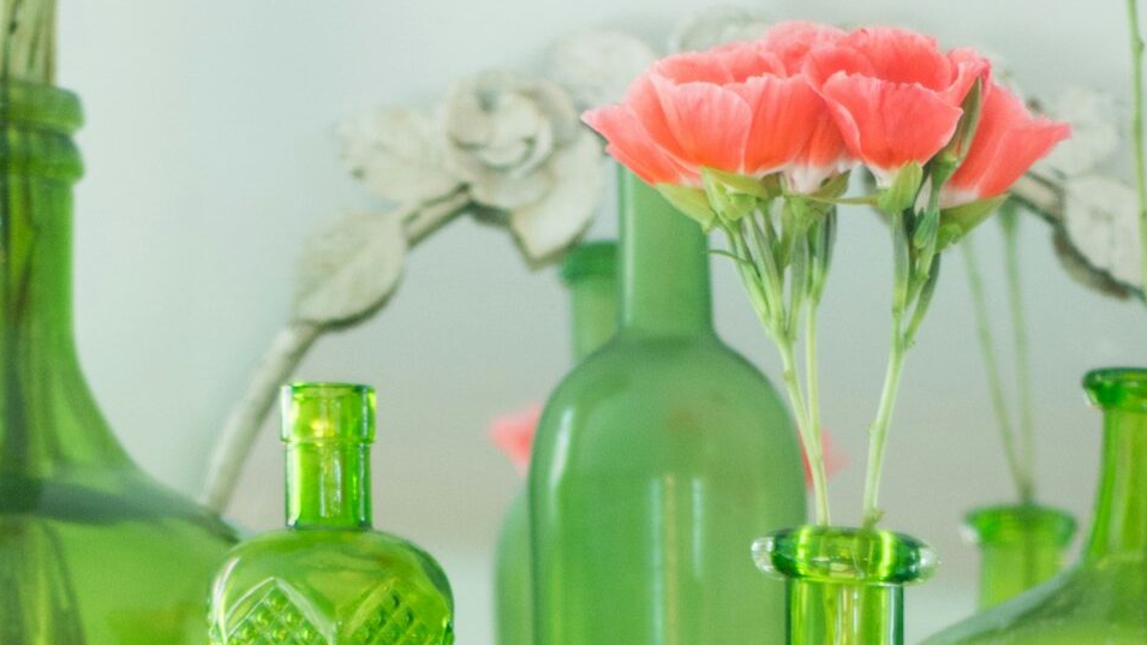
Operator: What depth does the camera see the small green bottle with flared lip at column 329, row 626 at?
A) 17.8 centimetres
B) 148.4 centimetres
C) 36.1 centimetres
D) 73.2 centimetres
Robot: D
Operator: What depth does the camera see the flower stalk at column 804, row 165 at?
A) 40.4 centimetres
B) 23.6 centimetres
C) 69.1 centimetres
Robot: C
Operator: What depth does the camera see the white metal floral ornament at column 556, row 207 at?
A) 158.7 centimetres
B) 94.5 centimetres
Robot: B
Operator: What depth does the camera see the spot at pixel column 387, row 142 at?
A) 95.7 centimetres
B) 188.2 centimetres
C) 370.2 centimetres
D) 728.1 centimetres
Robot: A
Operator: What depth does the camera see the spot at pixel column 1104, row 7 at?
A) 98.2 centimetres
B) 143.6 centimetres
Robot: A
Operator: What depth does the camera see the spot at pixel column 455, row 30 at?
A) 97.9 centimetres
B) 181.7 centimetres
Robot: A
